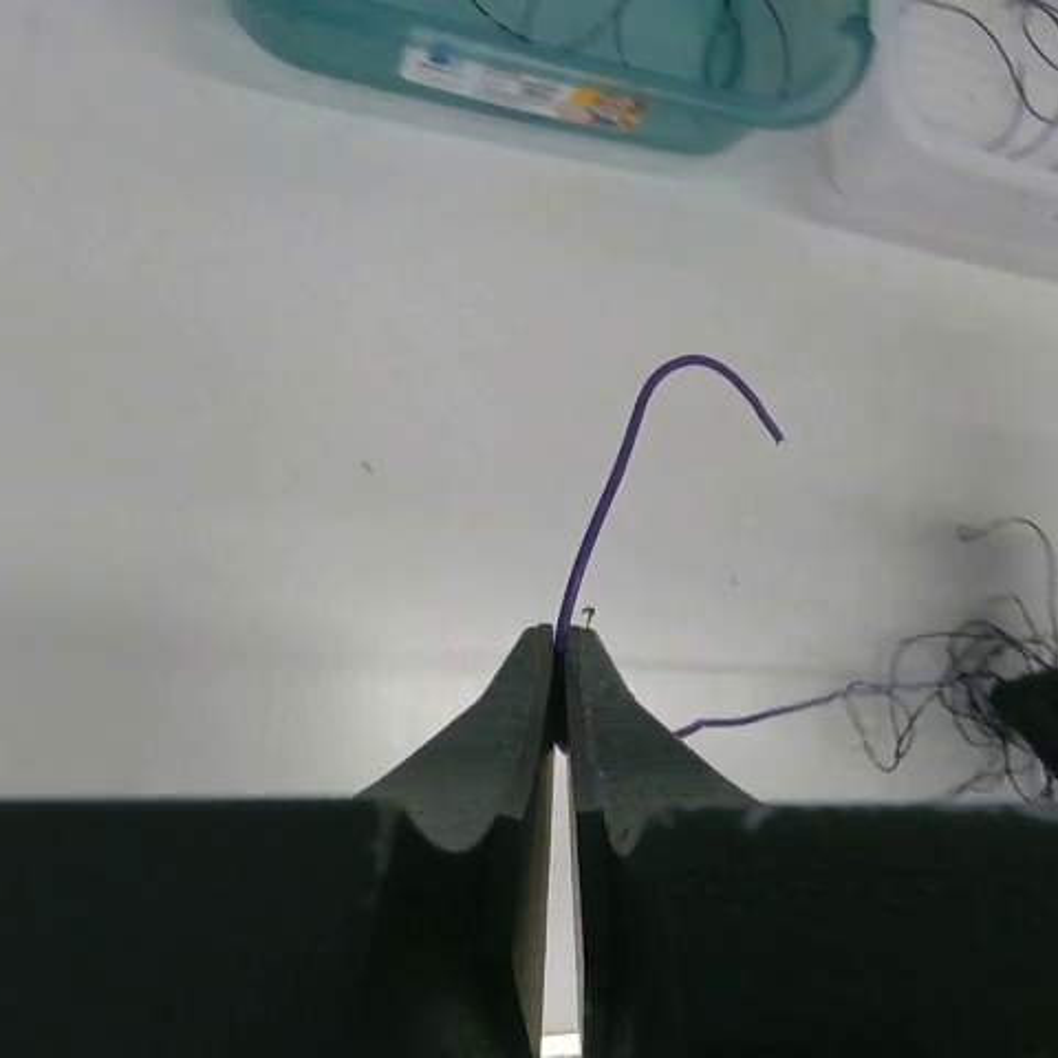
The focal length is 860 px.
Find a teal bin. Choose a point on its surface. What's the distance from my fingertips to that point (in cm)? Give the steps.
Where the fingertips would meet: at (532, 641), depth ~ 14.9 cm
Teal bin: at (776, 60), depth ~ 51.0 cm
Forward = object depth - fingertip depth = 51.0 - 14.9 = 36.1 cm
Right of the fingertips ~ 14.5 cm
Down from the fingertips ~ -30.8 cm
Distance = sqrt(forward**2 + right**2 + down**2) = sqrt(36.1**2 + 14.5**2 + (-30.8)**2) = 49.6 cm
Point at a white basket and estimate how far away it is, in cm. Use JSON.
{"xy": [913, 170], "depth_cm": 45.9}
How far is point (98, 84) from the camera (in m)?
0.424
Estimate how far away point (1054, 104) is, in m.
0.591
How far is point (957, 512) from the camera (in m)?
0.525
